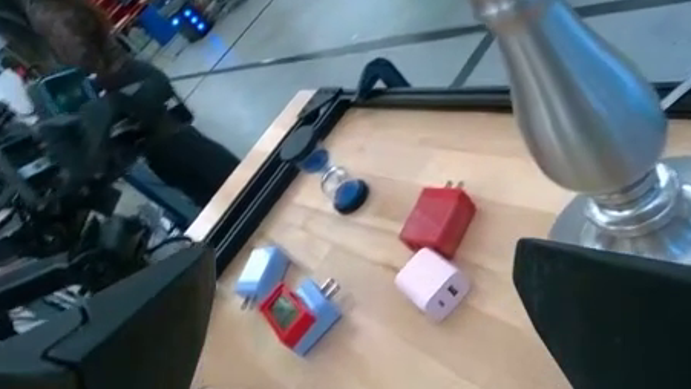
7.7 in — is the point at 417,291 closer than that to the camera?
Nope.
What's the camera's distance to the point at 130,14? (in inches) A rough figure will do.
Close to 194 in.
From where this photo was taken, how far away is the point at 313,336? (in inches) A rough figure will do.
Roughly 18 in.
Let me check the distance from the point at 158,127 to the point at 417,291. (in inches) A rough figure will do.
They're about 12 in apart.
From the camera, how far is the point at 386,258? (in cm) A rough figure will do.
Depth: 47 cm.
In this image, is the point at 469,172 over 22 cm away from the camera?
Yep.
